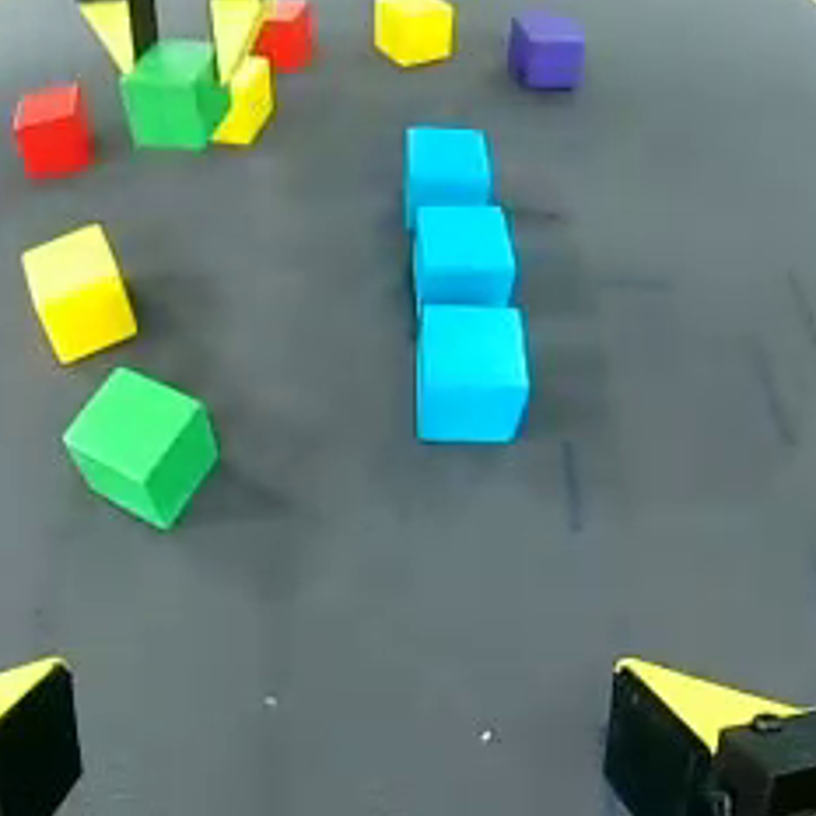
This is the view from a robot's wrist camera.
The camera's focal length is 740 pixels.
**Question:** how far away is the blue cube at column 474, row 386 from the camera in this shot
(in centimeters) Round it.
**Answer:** 21 cm

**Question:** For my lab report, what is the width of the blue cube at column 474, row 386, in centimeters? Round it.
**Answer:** 3 cm

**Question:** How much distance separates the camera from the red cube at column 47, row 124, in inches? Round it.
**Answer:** 11 in

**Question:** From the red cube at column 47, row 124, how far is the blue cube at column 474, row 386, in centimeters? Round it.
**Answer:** 22 cm

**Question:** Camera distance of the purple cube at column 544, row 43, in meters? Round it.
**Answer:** 0.32 m

